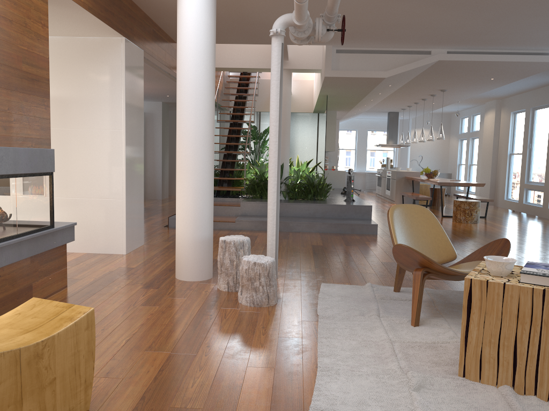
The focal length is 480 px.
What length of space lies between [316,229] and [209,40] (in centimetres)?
368

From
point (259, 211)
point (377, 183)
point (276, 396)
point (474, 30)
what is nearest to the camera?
point (276, 396)

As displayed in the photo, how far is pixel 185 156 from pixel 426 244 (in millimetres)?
2072

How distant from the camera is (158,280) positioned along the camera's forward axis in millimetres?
4098

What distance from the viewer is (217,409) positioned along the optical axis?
2.03 m

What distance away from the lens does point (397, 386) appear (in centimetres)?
226

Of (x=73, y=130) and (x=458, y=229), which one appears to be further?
(x=458, y=229)

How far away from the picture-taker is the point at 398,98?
1101 centimetres

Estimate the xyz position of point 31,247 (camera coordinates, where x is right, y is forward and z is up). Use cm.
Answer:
(-166, 324, -29)

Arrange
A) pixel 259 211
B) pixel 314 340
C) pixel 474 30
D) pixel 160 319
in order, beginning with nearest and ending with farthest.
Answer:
pixel 314 340, pixel 160 319, pixel 474 30, pixel 259 211

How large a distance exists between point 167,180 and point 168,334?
9.48 metres

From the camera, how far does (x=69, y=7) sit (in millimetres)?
3938

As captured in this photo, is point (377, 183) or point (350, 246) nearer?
point (350, 246)

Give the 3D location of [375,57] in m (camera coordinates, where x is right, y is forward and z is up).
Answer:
(1.47, 6.93, 2.16)

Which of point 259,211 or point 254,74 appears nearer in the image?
point 259,211

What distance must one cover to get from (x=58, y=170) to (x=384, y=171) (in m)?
10.1

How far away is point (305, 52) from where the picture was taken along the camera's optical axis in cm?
793

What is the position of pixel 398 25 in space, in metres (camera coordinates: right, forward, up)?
(1.49, 5.72, 2.17)

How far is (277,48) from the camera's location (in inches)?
159

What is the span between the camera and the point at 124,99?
4954 mm

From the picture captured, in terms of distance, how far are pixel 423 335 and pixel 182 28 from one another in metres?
2.98

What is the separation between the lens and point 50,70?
496 centimetres

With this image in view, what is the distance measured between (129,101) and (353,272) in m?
2.94
